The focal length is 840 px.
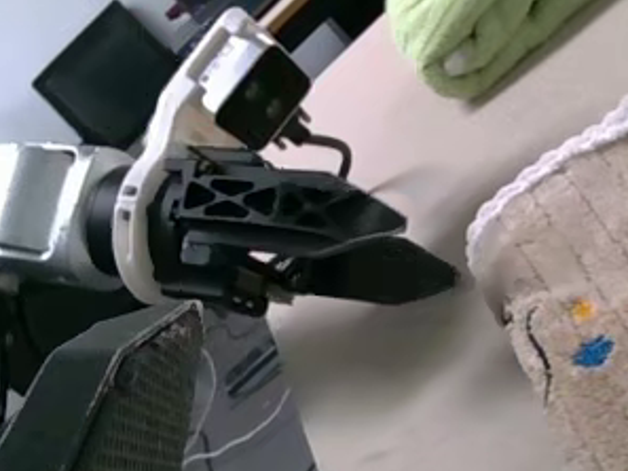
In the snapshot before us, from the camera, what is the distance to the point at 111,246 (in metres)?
0.323

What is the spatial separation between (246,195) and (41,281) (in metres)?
0.139

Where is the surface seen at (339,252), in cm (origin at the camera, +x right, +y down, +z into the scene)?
(0.9, 0.6, 29.7)

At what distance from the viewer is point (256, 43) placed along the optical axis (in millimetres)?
336

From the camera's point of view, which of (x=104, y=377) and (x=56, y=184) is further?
(x=56, y=184)

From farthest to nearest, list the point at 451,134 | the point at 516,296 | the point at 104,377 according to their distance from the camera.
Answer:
the point at 451,134, the point at 516,296, the point at 104,377

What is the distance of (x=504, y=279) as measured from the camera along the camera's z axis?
0.918 ft

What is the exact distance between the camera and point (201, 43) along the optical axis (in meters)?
0.347

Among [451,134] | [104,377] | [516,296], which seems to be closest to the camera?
[104,377]

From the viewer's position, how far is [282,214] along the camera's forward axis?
0.950 feet

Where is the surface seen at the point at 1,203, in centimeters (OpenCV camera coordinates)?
(-12.5, -1.3, 34.5)

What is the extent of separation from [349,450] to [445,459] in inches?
1.93

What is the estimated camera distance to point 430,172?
401mm

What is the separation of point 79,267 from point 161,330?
0.257 meters

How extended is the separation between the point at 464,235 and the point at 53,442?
0.281 meters

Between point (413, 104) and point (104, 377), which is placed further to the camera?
point (413, 104)

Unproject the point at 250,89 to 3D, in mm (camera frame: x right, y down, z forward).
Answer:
(-25, -58, 335)

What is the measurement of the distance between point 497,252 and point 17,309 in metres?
0.222

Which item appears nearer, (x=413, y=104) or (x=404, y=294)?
(x=404, y=294)

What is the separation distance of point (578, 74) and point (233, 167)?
0.160 metres

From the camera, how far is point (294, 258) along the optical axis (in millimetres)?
315

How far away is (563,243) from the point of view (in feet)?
0.892

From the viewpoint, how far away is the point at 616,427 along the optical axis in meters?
0.209
